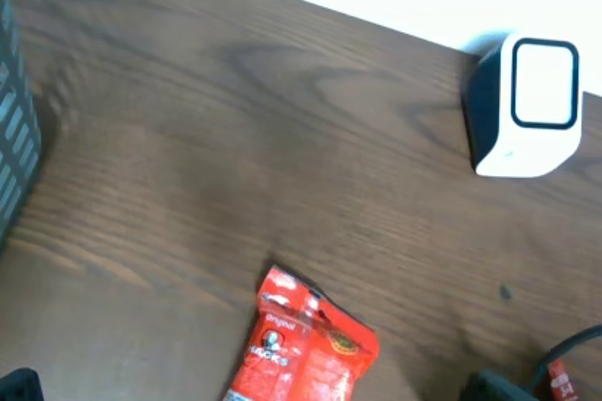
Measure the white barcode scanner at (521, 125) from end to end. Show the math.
Actual size ≈ 14.0 cm
Opposite edges: (521, 34), (521, 176)
Size in the image = 176 - 34 = 142 px
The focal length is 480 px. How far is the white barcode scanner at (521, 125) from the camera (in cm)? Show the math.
Depth = focal length · actual size / size in the image = 480 · 14.0 / 142 = 47.3 cm
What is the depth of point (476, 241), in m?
0.48
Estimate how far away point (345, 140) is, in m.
0.49
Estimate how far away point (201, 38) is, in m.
0.50
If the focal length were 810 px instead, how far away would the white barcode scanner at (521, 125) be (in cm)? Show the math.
Depth = focal length · actual size / size in the image = 810 · 14.0 / 142 = 79.9 cm
